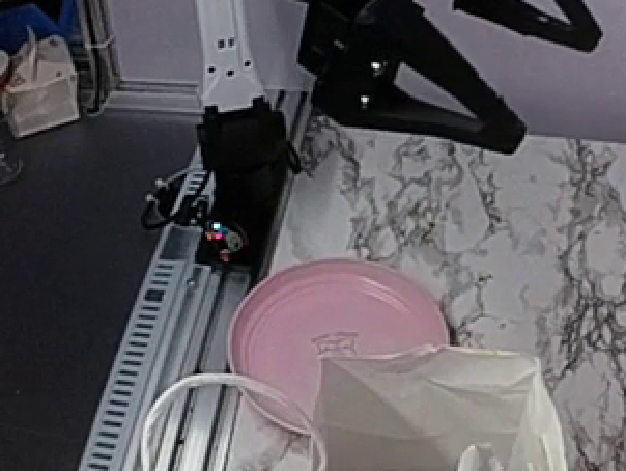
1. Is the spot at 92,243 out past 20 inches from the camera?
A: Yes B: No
A
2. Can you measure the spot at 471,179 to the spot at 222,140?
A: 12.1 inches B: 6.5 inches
A
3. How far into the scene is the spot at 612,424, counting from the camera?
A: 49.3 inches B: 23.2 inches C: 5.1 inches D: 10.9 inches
B
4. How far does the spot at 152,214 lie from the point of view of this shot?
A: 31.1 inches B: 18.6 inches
A
